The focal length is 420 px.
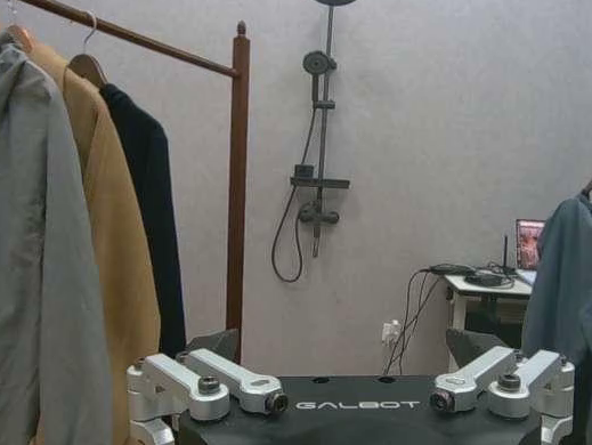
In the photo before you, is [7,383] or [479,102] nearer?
[7,383]

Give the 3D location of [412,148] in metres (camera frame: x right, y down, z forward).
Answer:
(0.533, -0.336, 1.871)

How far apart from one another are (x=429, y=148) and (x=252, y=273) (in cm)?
100.3

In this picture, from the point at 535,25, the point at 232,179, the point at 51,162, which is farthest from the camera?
the point at 535,25

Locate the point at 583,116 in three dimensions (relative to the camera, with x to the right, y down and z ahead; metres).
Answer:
(1.298, -0.477, 1.807)

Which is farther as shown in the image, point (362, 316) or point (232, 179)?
point (362, 316)

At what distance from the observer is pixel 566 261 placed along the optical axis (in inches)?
44.75

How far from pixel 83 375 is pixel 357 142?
155.3 cm

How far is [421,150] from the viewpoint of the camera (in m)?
1.87

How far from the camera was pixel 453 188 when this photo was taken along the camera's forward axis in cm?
187.3

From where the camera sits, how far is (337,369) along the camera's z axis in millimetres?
1986

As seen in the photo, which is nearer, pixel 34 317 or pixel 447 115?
pixel 34 317

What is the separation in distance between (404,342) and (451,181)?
78.3 cm

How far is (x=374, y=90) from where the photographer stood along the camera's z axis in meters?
1.86

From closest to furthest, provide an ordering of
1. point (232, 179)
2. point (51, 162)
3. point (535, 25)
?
1. point (51, 162)
2. point (232, 179)
3. point (535, 25)

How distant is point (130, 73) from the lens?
1924 millimetres

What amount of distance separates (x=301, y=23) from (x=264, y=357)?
1570 mm

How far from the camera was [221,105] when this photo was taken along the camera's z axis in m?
1.90

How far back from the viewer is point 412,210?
189.5 centimetres

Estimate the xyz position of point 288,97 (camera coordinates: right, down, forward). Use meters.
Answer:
(-0.034, -0.570, 1.890)

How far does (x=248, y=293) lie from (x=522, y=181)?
1.38 metres

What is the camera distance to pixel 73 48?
1905mm

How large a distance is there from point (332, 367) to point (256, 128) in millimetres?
1194
